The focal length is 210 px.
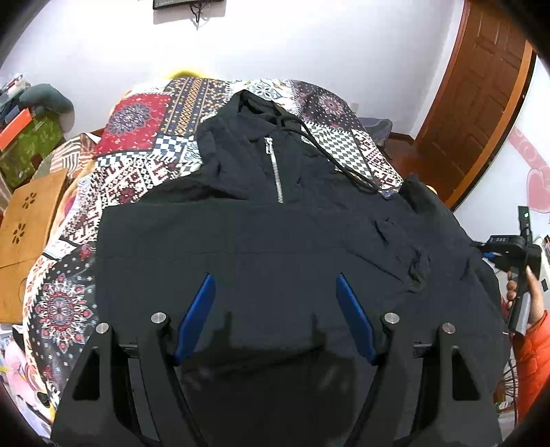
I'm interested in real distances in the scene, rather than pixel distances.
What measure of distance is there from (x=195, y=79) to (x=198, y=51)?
0.665 meters

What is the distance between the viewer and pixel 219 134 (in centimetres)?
31.9

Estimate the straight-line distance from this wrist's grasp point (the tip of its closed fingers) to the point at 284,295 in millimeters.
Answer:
100

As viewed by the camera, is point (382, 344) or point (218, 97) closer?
point (382, 344)

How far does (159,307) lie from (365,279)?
239 millimetres

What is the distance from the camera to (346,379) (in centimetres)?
15.4

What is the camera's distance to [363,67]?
113.7cm

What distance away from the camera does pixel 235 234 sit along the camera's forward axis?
251mm

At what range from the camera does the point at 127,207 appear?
231 mm

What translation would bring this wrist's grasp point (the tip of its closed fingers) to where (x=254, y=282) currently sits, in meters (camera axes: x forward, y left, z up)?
(0.092, 0.023, -0.031)

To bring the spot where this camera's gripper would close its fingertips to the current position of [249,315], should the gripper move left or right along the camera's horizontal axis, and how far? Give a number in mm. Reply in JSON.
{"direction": "left", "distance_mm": 26}

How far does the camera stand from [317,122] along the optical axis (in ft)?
1.744

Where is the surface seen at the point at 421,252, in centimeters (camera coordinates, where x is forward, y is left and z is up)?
(26.0, -21.9, -4.7)

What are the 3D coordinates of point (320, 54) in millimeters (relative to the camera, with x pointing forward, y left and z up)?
(1031, -291, 1086)

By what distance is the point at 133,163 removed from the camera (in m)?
0.329

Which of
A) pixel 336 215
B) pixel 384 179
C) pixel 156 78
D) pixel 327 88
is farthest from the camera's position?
pixel 327 88

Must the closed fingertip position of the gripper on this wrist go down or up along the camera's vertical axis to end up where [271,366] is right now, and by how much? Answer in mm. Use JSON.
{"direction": "down", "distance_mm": 99}

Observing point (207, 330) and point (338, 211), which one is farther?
point (338, 211)

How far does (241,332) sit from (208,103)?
1.719 ft

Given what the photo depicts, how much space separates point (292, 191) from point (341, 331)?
0.199 metres

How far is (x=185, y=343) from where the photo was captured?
69 millimetres

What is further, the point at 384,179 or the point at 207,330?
the point at 384,179

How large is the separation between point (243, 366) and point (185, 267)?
12.2 centimetres

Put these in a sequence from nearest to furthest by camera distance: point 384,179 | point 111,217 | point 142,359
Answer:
point 142,359
point 111,217
point 384,179

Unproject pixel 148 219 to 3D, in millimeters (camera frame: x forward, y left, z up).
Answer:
(233, 161, 2)

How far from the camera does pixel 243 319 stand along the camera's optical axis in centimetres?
19.2

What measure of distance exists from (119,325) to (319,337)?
0.210 meters
